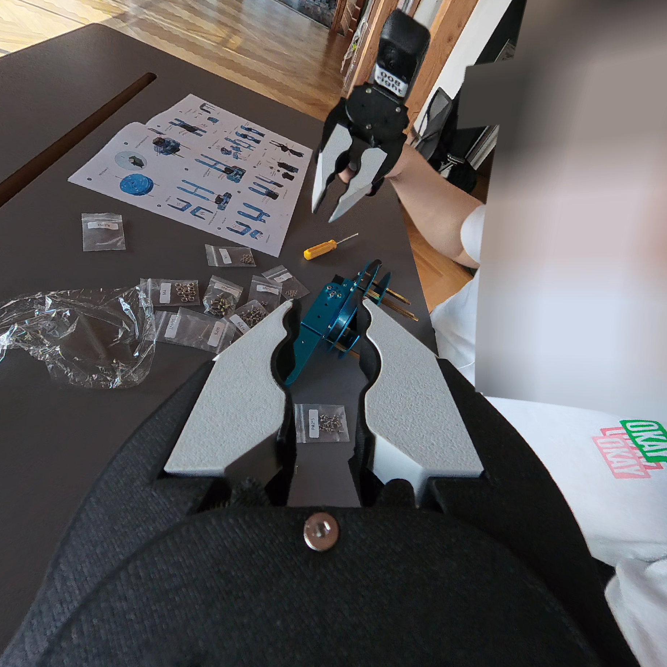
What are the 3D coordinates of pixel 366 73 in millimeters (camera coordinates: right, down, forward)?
(428, -3436, 3808)

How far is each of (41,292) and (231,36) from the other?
19.100 feet

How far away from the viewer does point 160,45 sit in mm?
3164

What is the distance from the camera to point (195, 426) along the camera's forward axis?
0.240ft

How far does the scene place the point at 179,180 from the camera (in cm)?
44.9

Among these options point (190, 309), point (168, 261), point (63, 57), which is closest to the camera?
point (190, 309)

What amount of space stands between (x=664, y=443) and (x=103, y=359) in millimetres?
468

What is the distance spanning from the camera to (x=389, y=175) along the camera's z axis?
0.431 meters

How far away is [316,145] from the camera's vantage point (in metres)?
0.726

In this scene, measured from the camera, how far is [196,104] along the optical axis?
0.614 metres

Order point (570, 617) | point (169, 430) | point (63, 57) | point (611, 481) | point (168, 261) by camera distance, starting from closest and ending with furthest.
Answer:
point (570, 617) < point (169, 430) < point (611, 481) < point (168, 261) < point (63, 57)

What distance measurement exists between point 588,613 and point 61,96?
2.520 ft

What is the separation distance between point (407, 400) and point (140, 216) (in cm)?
45.3

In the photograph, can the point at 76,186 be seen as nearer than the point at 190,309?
No

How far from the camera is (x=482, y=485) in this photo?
0.062m

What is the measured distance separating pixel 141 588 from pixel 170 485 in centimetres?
1.9

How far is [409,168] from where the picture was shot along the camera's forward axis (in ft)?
1.412

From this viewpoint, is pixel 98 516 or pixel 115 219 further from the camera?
pixel 115 219

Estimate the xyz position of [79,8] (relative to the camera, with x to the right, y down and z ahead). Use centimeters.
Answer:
(-265.6, -338.8, 295.8)

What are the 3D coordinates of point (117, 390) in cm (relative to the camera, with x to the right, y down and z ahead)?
(-19.6, 5.1, 26.4)

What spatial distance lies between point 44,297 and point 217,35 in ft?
18.554

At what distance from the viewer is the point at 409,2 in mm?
4214

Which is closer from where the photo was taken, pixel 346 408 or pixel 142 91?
pixel 346 408
